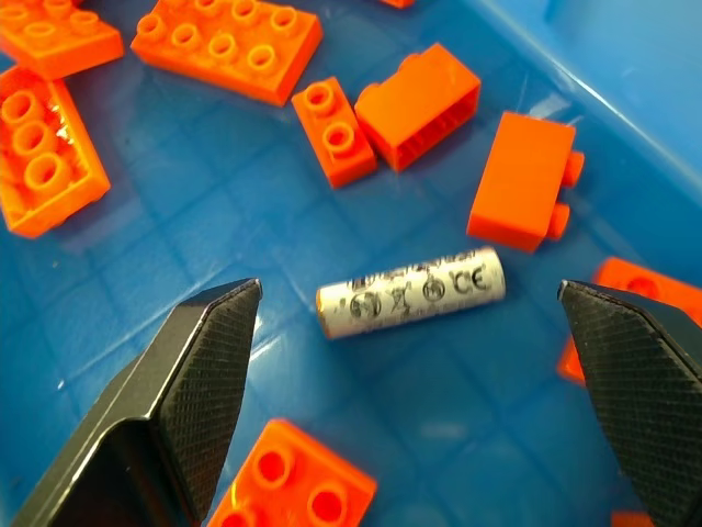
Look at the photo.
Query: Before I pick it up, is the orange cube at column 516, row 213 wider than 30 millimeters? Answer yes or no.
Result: no
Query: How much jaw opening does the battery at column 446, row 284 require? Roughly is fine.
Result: ~13 millimeters
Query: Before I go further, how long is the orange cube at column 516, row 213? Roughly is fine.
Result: ~34 millimeters
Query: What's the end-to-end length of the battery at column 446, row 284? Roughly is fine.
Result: ~45 millimeters
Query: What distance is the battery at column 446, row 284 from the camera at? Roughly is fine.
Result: ~104 millimeters
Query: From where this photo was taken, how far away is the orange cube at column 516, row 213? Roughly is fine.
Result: ~106 millimeters
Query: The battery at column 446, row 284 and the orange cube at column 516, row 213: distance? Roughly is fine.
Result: ~25 millimeters
